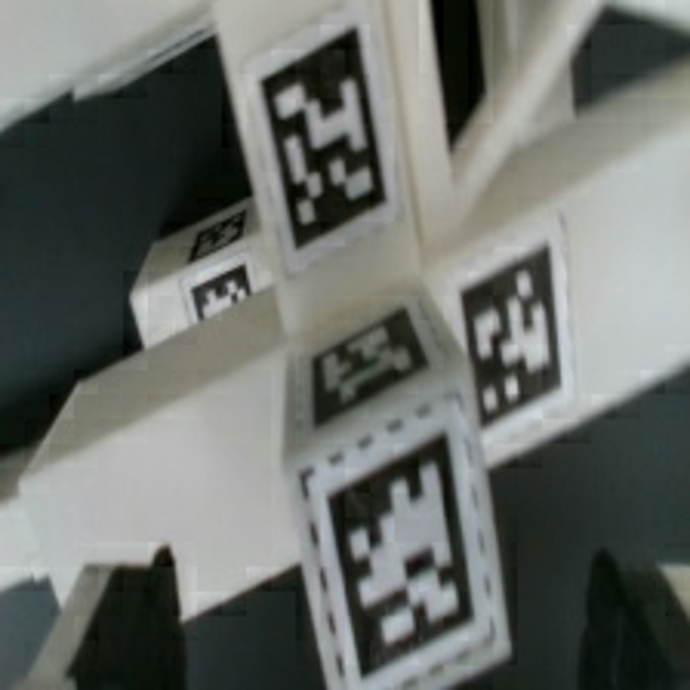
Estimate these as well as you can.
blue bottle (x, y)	No blue bottle in view.
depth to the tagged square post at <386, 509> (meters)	0.08
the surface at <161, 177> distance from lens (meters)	0.19
